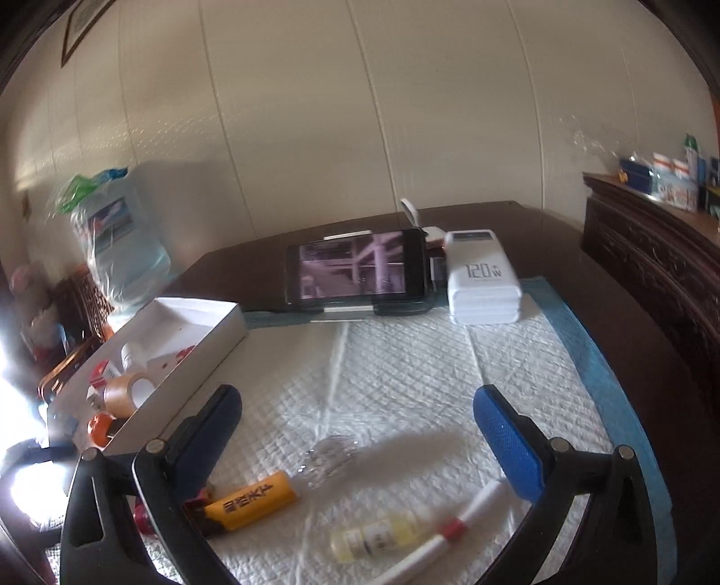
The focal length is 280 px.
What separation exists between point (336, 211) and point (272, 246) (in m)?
0.19

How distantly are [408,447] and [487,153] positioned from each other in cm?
63.0

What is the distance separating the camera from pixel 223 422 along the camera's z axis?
87 millimetres

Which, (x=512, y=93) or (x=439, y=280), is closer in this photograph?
(x=439, y=280)

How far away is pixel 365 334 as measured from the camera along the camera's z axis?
0.882 ft

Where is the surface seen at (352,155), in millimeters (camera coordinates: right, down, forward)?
(-11, -343, 579)

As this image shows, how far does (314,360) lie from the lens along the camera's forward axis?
0.824 ft

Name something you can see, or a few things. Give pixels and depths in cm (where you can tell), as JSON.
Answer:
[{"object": "small yellow bottle", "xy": [373, 535], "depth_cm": 11.3}, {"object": "white pen", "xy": [455, 527], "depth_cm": 10.1}, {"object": "white power bank", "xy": [484, 279], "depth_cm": 23.1}, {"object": "water jug", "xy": [119, 251]}, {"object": "clear clip", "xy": [328, 458]}, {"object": "phone", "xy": [360, 269], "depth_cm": 28.0}]

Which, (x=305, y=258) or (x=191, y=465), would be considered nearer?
(x=191, y=465)

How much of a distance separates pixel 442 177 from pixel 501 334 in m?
0.48

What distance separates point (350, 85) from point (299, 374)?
60.5 cm

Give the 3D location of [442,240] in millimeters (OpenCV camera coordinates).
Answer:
(120, -90, 372)

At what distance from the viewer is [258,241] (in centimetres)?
66.1

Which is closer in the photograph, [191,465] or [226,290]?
[191,465]

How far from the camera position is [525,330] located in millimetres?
219

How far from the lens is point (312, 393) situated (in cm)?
21.8

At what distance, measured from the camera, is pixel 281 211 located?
67.8 centimetres

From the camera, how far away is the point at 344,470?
154 mm
